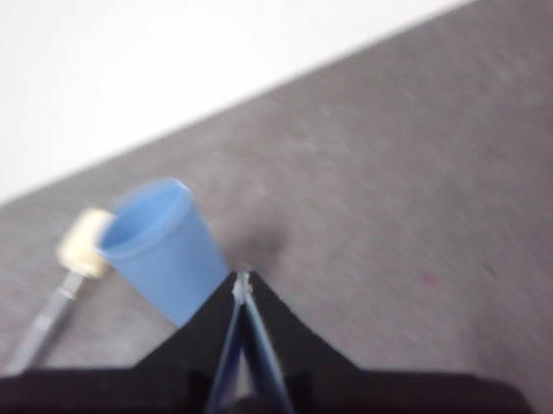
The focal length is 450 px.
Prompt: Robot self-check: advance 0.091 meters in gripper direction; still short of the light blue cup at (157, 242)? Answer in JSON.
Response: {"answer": true}

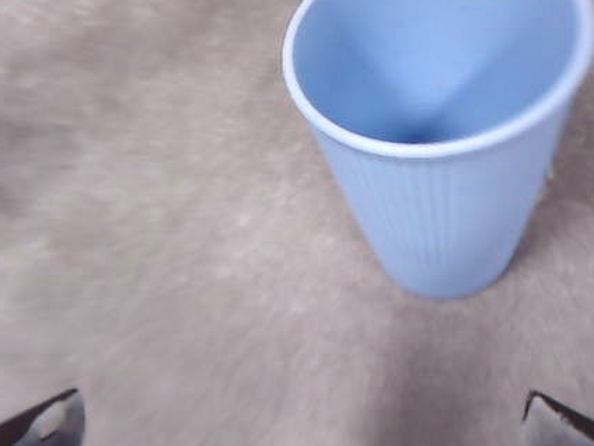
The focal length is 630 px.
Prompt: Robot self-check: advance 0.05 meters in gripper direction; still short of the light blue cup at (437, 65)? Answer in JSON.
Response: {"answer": true}

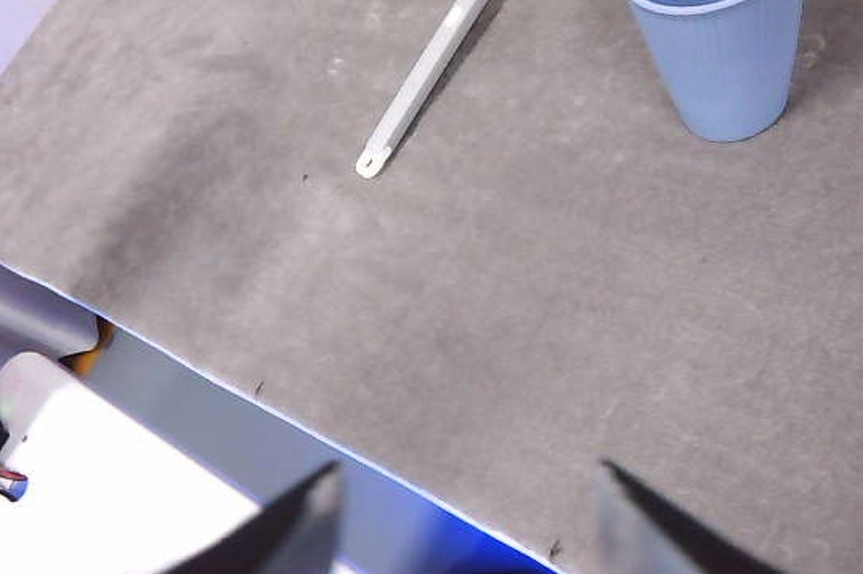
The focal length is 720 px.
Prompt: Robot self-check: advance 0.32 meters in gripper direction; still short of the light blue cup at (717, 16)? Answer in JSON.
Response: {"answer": false}

